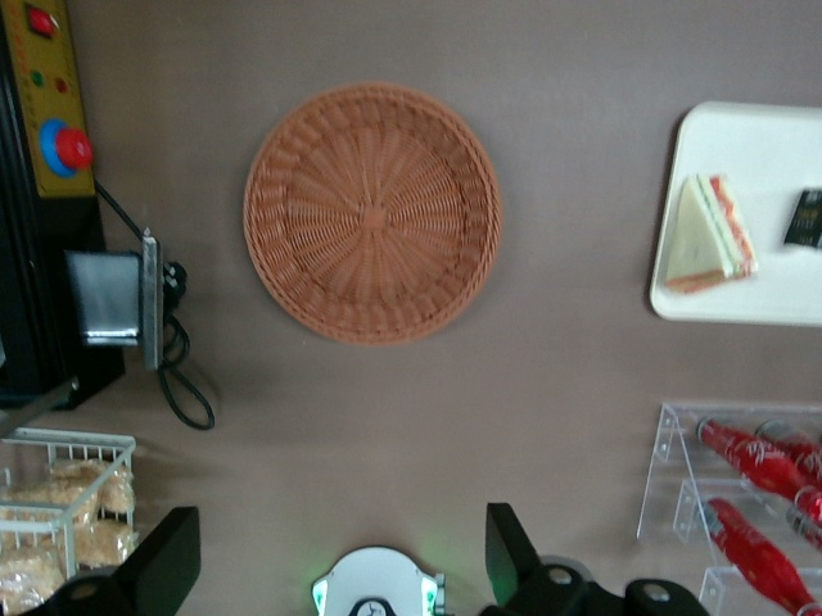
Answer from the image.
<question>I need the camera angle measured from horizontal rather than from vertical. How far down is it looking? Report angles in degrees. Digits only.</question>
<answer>76</answer>
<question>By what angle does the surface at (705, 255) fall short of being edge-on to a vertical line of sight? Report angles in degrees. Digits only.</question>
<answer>7</answer>
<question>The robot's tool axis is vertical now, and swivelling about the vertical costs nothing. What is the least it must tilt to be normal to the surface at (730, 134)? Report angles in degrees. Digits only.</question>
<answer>1</answer>
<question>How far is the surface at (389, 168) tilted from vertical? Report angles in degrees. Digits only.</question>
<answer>85</answer>
